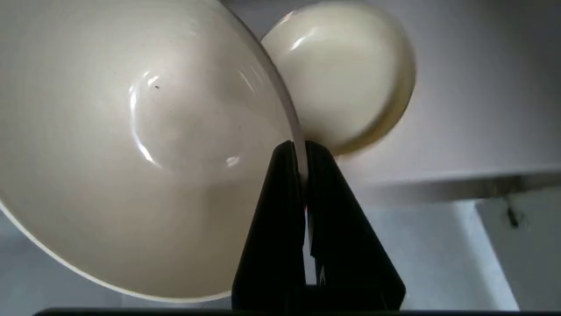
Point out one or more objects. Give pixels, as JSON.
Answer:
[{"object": "bowl", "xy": [131, 150]}]

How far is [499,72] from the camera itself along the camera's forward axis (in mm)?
247

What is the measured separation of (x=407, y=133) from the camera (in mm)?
255

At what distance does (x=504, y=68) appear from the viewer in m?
0.247
